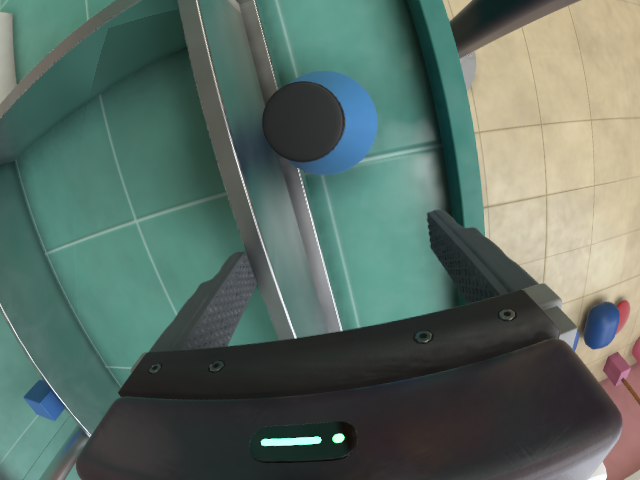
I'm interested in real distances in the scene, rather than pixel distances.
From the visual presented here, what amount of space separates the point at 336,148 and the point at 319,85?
5.4cm

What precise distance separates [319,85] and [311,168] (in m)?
0.083

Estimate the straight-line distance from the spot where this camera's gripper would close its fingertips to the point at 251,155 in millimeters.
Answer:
81

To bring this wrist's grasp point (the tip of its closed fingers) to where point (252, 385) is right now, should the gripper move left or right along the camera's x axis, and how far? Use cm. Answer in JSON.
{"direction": "left", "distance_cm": 2.6}

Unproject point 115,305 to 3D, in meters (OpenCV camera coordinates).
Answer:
(-0.288, 0.092, 0.370)

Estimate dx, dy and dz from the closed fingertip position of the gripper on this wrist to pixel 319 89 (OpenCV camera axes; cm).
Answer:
(-1.1, -5.5, -9.2)

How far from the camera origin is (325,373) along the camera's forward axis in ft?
0.203

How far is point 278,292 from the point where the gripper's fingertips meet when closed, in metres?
0.048

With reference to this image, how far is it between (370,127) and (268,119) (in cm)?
8.4

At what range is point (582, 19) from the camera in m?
0.767

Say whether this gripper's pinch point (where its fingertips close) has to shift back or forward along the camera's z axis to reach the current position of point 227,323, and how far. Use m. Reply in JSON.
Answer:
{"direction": "back", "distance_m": 0.041}

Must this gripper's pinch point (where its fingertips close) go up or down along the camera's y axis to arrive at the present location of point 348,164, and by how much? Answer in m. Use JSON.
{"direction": "up", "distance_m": 0.050}

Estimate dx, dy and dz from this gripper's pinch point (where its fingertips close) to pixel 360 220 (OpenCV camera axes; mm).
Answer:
(28, -25, 110)

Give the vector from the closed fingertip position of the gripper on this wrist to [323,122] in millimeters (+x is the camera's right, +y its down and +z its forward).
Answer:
(-10, -44, -88)

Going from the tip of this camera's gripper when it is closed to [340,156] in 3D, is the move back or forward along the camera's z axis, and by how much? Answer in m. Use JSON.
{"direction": "back", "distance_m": 0.027}

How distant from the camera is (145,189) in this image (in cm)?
30.3

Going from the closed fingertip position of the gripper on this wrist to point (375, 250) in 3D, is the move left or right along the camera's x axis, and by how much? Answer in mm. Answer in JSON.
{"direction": "right", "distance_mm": 44}

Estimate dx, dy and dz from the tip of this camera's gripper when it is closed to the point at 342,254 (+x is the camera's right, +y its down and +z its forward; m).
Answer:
(0.012, 0.008, 0.124)

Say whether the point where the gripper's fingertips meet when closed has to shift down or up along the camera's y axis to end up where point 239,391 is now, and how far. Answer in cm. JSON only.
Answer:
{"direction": "down", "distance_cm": 2.7}

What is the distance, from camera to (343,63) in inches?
9.60
